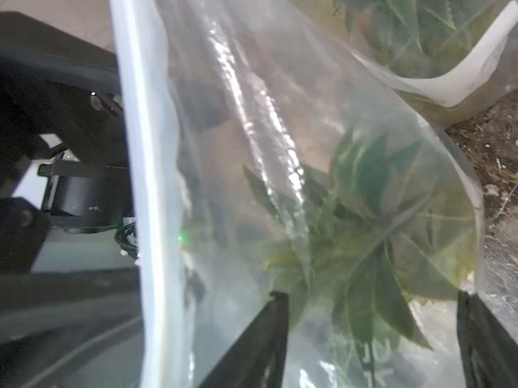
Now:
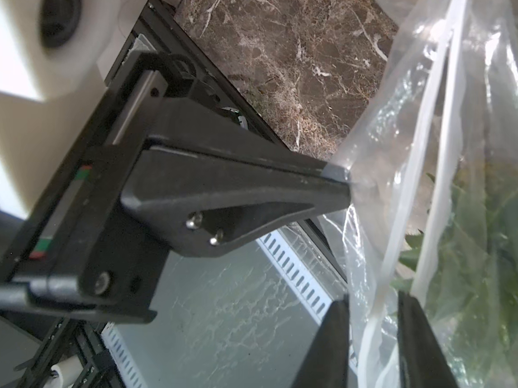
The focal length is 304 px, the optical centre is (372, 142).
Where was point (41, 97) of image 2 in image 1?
out of view
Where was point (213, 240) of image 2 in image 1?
moved
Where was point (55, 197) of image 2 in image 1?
out of view
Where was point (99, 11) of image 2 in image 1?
moved
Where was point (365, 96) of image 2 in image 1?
hidden
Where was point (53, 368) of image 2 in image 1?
out of view
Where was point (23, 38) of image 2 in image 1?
out of view
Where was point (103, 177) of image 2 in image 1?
moved
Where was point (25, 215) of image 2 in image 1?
out of view
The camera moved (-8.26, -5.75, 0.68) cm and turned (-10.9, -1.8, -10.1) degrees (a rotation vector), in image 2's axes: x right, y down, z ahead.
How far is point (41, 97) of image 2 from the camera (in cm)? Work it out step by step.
In image 1: out of view, so can't triangulate
Depth ≈ 7.2 cm
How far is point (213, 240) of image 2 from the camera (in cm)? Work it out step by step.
In image 1: it moved, so can't triangulate
Depth ≈ 14.0 cm
